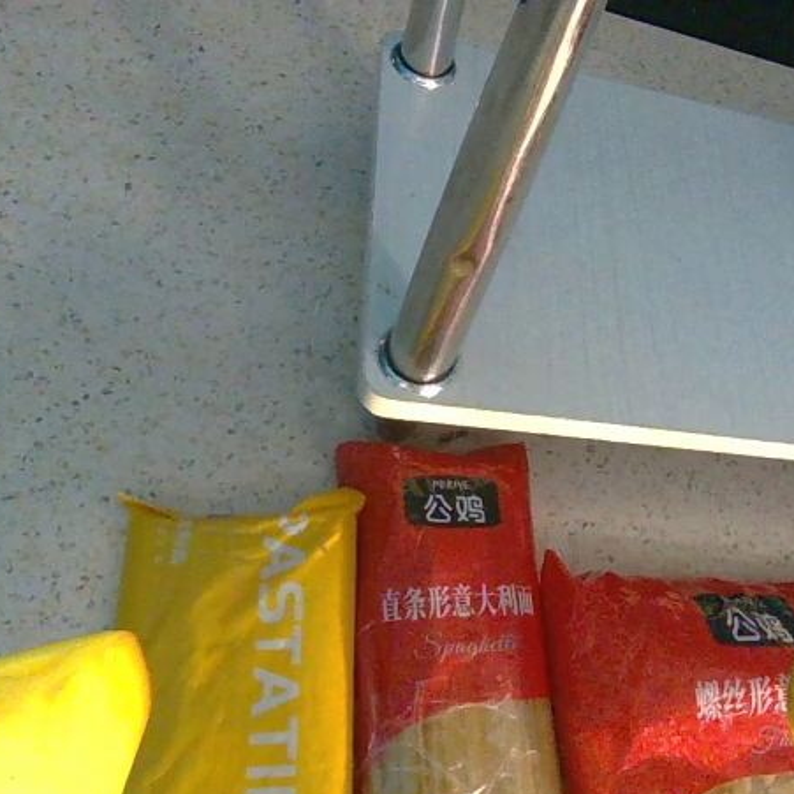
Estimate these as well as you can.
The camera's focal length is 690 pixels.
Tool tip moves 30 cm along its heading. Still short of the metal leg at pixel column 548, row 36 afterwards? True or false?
false
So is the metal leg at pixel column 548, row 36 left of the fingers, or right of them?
right
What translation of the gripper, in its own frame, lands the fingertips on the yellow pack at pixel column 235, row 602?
left by 8.1 cm; down by 9.3 cm; forward by 11.6 cm
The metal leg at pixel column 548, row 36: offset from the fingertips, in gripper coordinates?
right by 1.8 cm; up by 8.1 cm; forward by 10.9 cm
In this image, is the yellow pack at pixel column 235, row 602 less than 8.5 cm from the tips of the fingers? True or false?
false
